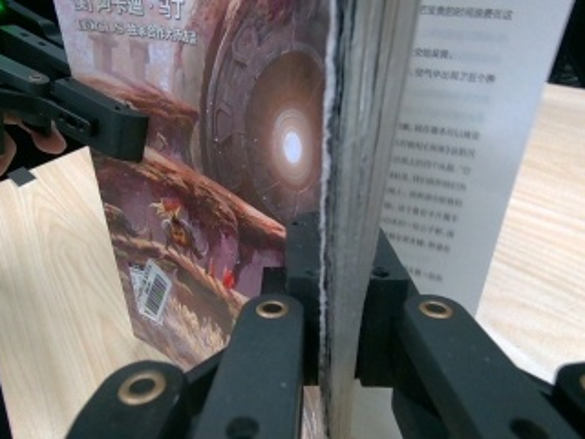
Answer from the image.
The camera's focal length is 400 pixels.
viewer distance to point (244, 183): 5in
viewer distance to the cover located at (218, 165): 6in
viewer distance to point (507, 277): 10in
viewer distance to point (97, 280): 12in
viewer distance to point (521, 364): 8in
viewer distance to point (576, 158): 14in
